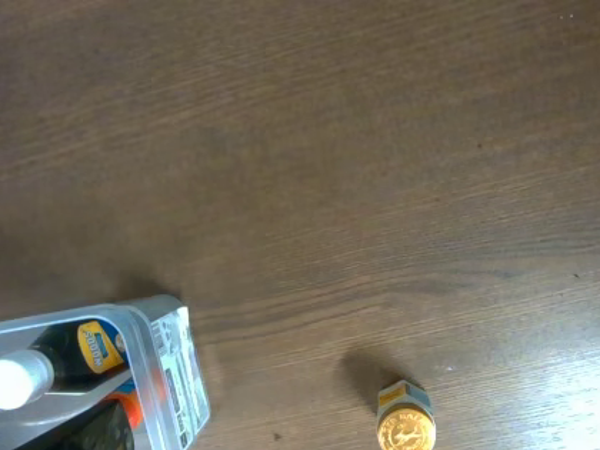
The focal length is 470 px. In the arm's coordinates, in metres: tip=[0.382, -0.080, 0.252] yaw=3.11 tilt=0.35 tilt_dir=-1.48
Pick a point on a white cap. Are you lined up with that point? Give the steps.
White cap: at (16, 379)
Spot straight below the gripper: (369, 273)
Offset right in the image ≈ -0.195 m
Offset up in the image ≈ -0.048 m
Image right, in the arm's axes = (cos(yaw), sin(yaw)) = (cos(3.11), sin(3.11)) = (-1.000, 0.032)
Image up, in the arm's axes = (-sin(yaw), cos(yaw)) = (-0.032, -1.000)
Move = offset right × image right + offset up × image up = -0.195 × (-1.000, 0.032) + (-0.048) × (-0.032, -1.000) = (0.197, 0.042) m
Target = tip + move = (0.382, -0.080) + (0.197, 0.042) = (0.579, -0.038) m
Length of the move = √(0.197² + 0.042²) = 0.201 m
Lined up (within 0.02 m)? 0.201 ≥ 0.02, so no
